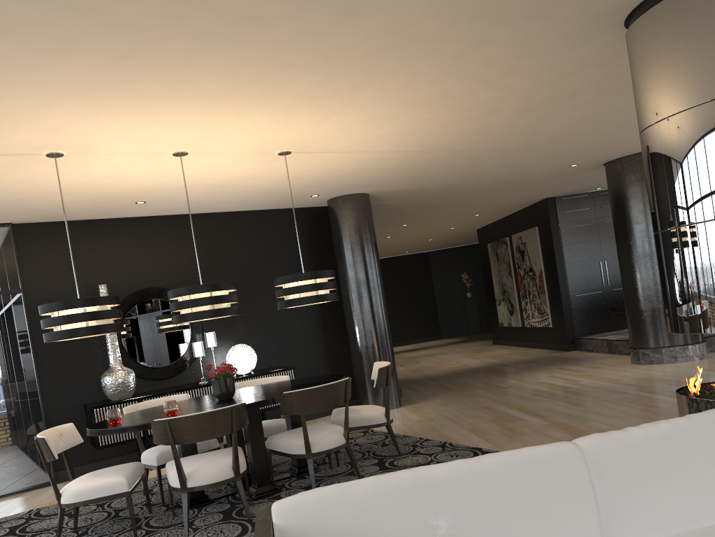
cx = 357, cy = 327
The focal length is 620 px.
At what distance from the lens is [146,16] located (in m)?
2.73

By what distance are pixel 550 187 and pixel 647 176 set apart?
633 cm

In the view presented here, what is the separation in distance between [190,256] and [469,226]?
7803mm

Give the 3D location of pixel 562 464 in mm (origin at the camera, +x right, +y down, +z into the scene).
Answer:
(621, 415, 1868)

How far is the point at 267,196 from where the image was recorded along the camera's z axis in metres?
6.99

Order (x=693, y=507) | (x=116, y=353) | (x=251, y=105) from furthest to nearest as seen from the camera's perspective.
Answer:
(x=116, y=353) → (x=251, y=105) → (x=693, y=507)

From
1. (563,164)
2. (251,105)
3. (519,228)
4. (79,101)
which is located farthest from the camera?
(519,228)

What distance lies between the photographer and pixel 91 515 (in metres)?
4.92

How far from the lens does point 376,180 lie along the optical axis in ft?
23.2

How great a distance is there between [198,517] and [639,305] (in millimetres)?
6331

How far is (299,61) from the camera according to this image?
346cm

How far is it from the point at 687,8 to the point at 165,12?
2578 millimetres

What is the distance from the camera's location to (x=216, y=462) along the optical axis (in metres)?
4.23

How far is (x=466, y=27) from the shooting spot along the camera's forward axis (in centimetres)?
336

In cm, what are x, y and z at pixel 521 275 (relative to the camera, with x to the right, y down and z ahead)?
(328, -105, 1229)

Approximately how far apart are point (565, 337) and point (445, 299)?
8145 millimetres

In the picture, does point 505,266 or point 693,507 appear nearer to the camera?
point 693,507

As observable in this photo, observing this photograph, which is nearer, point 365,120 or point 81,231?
point 365,120

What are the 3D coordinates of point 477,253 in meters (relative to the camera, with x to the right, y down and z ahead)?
(3.66, -2.25, 18.73)

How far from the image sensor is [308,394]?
4464mm

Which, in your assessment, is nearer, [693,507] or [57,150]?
[693,507]

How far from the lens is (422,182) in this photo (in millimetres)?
7643

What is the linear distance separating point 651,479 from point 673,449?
0.12 metres
